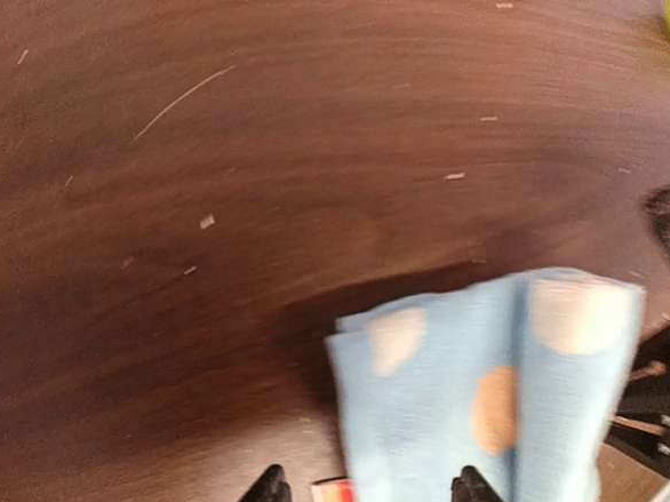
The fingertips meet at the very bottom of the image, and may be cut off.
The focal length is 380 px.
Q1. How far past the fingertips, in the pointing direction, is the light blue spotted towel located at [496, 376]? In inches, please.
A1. About 3 in.

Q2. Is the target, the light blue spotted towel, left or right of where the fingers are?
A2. Right.

